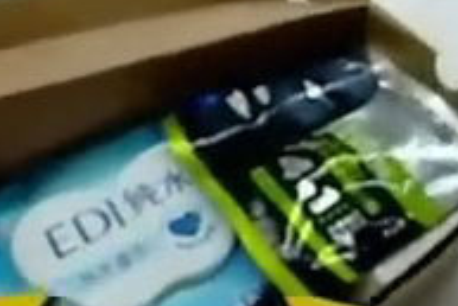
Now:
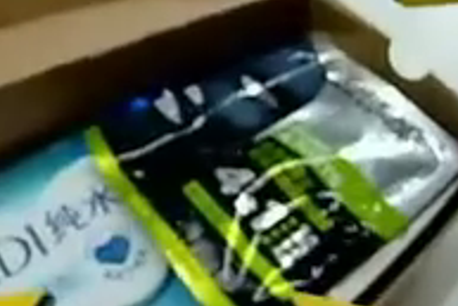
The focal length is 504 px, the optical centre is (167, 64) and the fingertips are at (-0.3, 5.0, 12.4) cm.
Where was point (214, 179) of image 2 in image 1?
[278, 166]
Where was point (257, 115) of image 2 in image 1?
[317, 114]
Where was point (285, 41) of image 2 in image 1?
[343, 52]
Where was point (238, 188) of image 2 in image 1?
[299, 175]
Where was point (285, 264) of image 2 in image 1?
[338, 241]
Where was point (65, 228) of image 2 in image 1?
[142, 204]
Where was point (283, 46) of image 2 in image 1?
[340, 56]
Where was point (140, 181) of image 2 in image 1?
[212, 165]
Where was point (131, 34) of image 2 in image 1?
[205, 37]
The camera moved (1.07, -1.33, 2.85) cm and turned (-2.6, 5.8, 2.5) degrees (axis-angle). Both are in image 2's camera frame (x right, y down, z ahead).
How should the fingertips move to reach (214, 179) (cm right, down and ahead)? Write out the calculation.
In image 1: (278, 166)
Lens distortion: small
Without the rotation = (278, 166) rotated by (2.6, -5.8, -2.5) degrees = (229, 137)
Shift in y = 137 - 179 = -42 px
Pixels from centre = 137 - 64 = 73 px
Depth = (focal length × move down - pixels from centre × move ahead) / shift = (504 × (-1.33) - 73 × 2.85) / (-42) = (-670.32 - 208.05) / (-42) = -878.37 / (-42) = 20.9 cm
Right of the camera = (x - centre x) × depth / focal length = (214 - 167) × 20.9 / 504 = 1.9 cm
Down from the camera = (y - centre y) × depth / focal length = (179 - 64) × 20.9 / 504 = 4.8 cm
Offset = (right, down, depth) - fingertips = (1.9, 4.8, 20.9) - (-0.3, 5.0, 12.4) = (2.2, -0.2, 8.5) cm
Between the fingers? no
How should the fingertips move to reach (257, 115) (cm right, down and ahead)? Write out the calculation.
In image 1: (317, 114)
Lens distortion: small
Without the rotation = (317, 114) rotated by (2.6, -5.8, -2.5) degrees = (264, 85)
Shift in y = 85 - 115 = -30 px
Pixels from centre = 85 - 64 = 21 px
Depth = (focal length × move down - pixels from centre × move ahead) / shift = (504 × (-1.33) - 21 × 2.85) / (-30) = (-670.32 - 59.85) / (-30) = -730.17 / (-30) = 24.3 cm
Right of the camera = (x - centre x) × depth / focal length = (257 - 167) × 24.3 / 504 = 4.3 cm
Down from the camera = (y - centre y) × depth / focal length = (115 - 64) × 24.3 / 504 = 2.5 cm
Offset = (right, down, depth) - fingertips = (4.3, 2.5, 24.3) - (-0.3, 5.0, 12.4) = (4.6, -2.5, 11.9) cm
Between the fingers? no
